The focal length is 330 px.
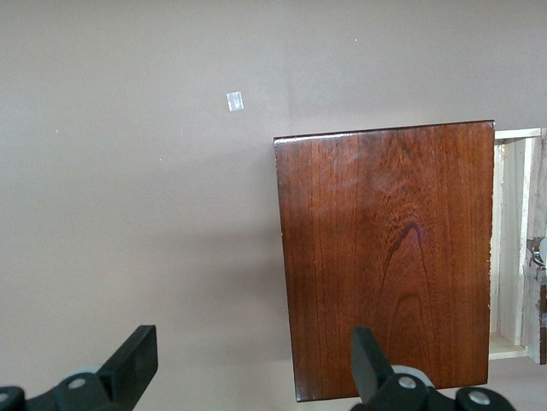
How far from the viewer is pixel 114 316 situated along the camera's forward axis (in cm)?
63.0

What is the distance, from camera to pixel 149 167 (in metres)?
0.585

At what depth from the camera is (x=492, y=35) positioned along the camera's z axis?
0.560 metres

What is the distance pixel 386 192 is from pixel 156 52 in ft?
1.452

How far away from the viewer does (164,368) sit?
64.9 cm

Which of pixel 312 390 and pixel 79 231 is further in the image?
pixel 79 231

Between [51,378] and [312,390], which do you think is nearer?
[312,390]

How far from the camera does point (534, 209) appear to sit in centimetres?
43.8

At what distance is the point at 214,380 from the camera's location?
2.150 feet

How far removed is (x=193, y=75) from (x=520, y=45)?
22.14 inches

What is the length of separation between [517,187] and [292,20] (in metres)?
0.430

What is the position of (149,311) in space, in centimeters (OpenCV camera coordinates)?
(-24.2, 19.4, 62.9)

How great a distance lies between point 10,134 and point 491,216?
2.477 feet

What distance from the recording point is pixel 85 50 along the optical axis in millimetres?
551

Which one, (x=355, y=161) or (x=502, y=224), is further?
(x=502, y=224)

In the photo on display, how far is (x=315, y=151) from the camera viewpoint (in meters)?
0.381

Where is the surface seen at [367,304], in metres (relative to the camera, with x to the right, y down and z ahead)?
(0.115, 0.119, 0.413)

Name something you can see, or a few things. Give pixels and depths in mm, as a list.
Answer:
- box [389,258]: 404 mm
